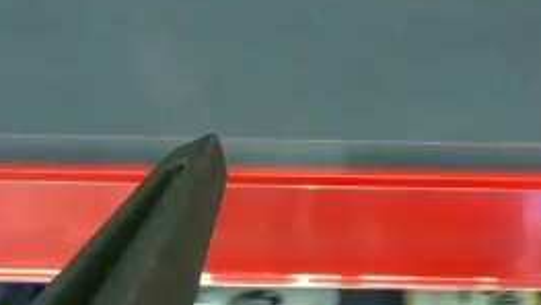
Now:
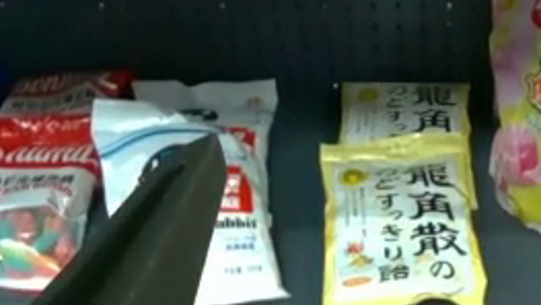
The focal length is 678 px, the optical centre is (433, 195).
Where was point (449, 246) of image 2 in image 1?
out of view
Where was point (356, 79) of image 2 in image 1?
hidden
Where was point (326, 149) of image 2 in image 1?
out of view
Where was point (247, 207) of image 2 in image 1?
out of view
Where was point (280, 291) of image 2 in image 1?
out of view
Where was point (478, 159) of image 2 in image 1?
out of view
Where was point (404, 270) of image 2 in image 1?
out of view
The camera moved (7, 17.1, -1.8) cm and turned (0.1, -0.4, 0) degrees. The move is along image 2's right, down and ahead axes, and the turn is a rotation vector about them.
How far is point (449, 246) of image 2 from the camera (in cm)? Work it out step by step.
In image 1: out of view, so can't triangulate
Depth by eye ~ 53.5 cm
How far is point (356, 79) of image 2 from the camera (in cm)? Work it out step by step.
In image 1: hidden, so can't triangulate
Depth by eye ~ 69.3 cm
